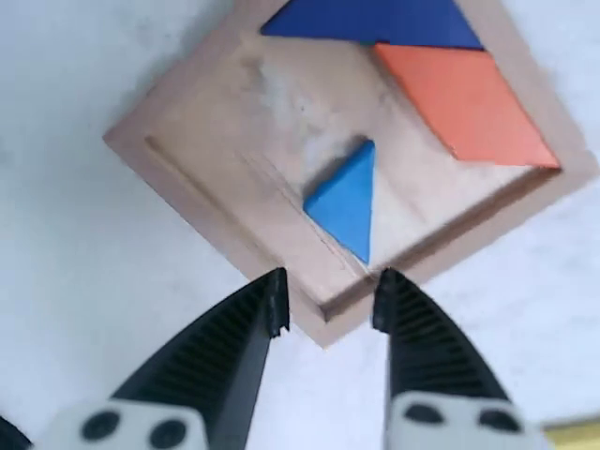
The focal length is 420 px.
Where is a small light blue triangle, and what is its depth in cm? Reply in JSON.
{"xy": [347, 199], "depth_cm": 16.3}
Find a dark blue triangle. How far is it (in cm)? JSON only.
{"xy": [375, 23], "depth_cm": 14.2}
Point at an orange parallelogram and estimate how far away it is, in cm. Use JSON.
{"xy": [464, 94], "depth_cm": 15.0}
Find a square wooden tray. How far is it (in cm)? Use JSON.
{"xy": [215, 225], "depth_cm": 17.5}
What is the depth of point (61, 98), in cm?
15.7
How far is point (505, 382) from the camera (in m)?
0.209
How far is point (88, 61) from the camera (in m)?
0.152
